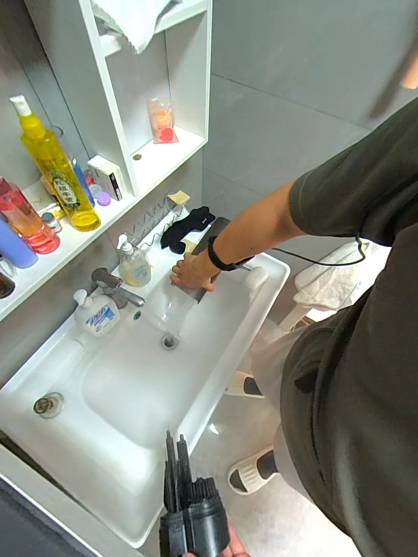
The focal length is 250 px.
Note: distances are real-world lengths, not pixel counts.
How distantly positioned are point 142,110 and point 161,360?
0.72 meters

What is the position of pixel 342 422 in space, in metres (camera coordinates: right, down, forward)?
(0.143, 0.154, 0.263)

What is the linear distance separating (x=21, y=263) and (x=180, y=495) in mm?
471

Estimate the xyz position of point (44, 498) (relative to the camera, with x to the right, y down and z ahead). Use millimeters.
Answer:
(-179, 239, 268)

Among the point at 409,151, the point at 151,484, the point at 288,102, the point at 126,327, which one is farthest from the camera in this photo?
the point at 126,327

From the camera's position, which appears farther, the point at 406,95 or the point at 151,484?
the point at 151,484

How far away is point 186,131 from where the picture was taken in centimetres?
65.4

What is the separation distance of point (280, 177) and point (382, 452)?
2.600ft

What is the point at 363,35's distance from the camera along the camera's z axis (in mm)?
489

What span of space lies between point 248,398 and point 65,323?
41.72 inches

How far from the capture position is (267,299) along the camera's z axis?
0.81 metres

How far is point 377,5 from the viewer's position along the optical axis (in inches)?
17.11

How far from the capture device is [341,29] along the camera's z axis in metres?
0.47

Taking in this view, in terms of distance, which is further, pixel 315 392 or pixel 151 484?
pixel 151 484

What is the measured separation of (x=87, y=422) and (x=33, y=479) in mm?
411

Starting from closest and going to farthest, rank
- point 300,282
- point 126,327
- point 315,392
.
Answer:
point 315,392
point 126,327
point 300,282

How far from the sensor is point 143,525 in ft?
1.74

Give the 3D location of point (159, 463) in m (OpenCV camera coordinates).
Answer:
(-0.121, 0.459, 0.608)

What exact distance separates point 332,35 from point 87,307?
0.80 m

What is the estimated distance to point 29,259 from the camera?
0.43m

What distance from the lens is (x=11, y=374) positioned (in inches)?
24.71

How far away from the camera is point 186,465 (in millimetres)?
479

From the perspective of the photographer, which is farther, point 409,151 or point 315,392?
point 315,392
